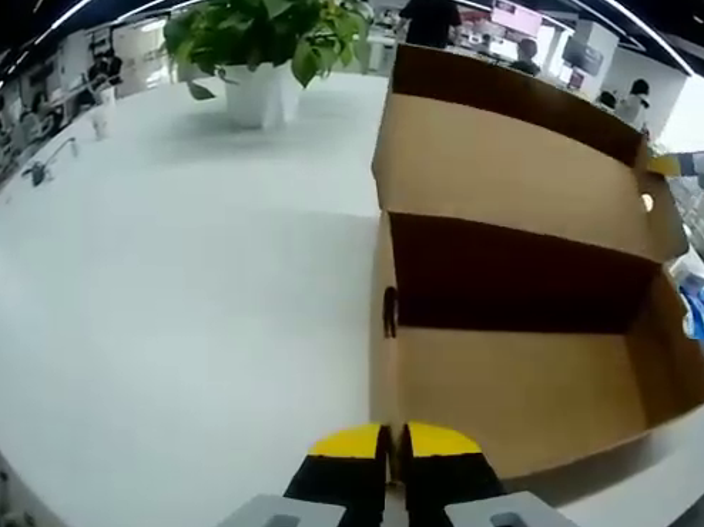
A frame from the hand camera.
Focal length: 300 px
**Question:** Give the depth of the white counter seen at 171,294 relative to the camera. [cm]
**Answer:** The white counter seen at 171,294 sits about 24.0 cm away.

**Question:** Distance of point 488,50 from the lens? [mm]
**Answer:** Somewhere near 2429 mm.

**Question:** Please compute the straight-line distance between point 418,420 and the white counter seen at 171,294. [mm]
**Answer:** Roughly 232 mm.

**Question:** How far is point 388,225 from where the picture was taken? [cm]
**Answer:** 17.2 cm.

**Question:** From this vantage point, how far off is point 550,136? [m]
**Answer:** Somewhere near 0.231 m.

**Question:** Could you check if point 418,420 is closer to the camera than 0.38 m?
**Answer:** yes

